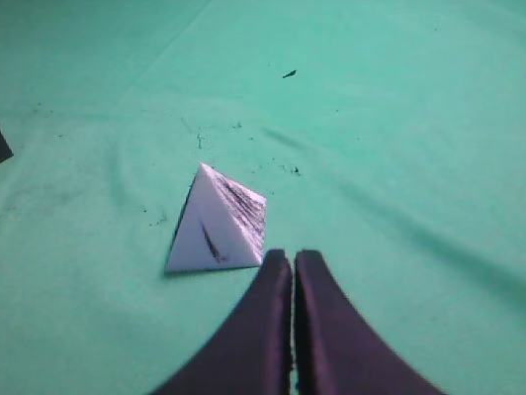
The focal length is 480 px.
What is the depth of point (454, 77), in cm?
42.3
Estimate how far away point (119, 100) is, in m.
0.47
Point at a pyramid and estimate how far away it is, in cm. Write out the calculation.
Pixel: (219, 222)
Opposite edges: (180, 216), (264, 243)
Size in the image = sqrt((264 - 180)^2 + (243 - 216)^2) = 88 px
Real size: about 5.4 cm
Depth = focal length * real size / size in the image = 480 * 5.4 / 88 = 29.5 cm
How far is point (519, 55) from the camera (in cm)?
43.8
